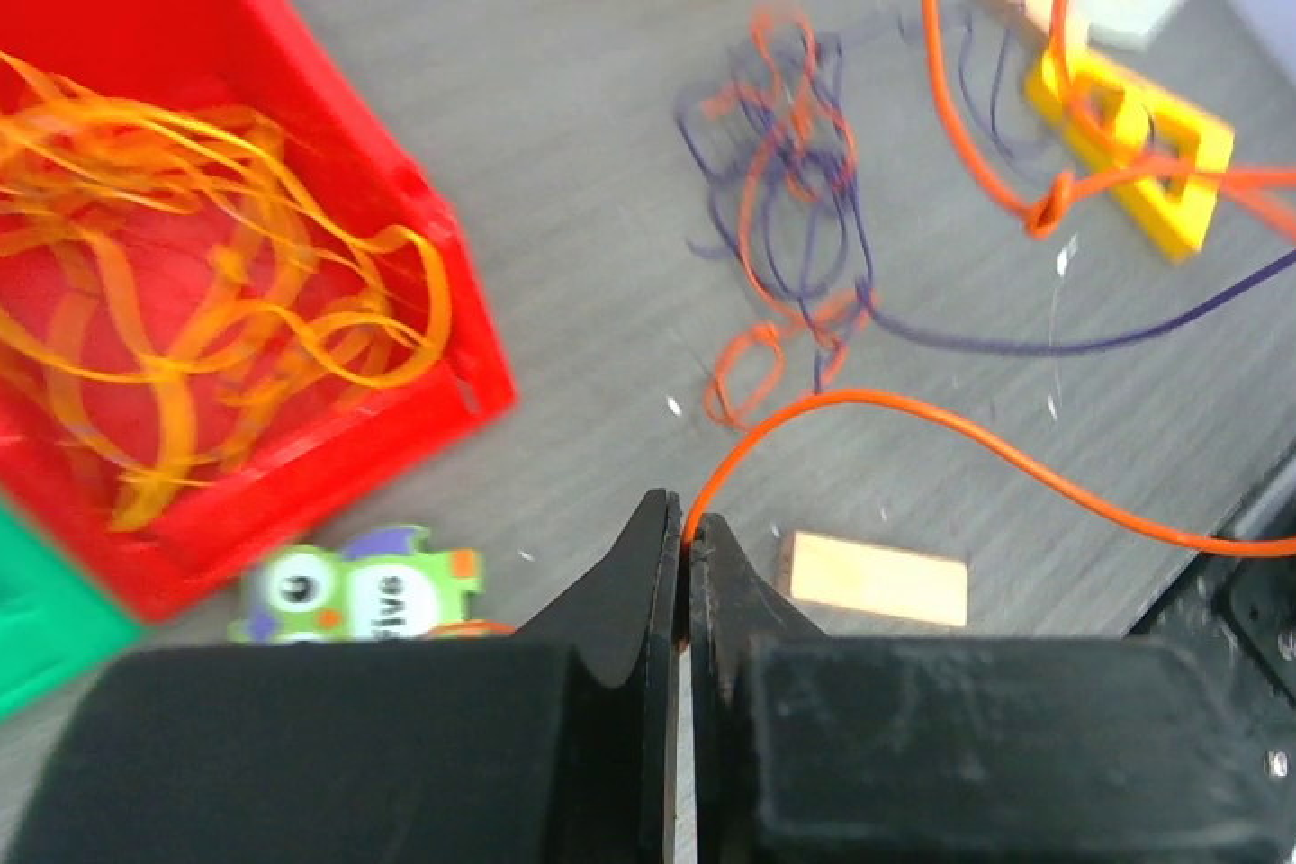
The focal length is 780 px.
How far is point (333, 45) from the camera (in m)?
0.31
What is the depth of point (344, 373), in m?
0.23
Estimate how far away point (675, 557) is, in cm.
11.6
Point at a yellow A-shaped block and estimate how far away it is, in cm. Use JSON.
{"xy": [1170, 206], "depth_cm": 41.5}
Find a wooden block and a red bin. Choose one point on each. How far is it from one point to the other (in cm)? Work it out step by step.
Wooden block: at (879, 580), depth ≈ 29.5 cm
Red bin: at (216, 53), depth ≈ 25.9 cm
Difference in the image plane ≈ 29.5 cm
Depth difference = 29.5 − 25.9 = 3.6 cm
Straight-line distance = √(difference in the image plane² + depth difference²) = √(29.5² + 3.6²) = 29.7 cm
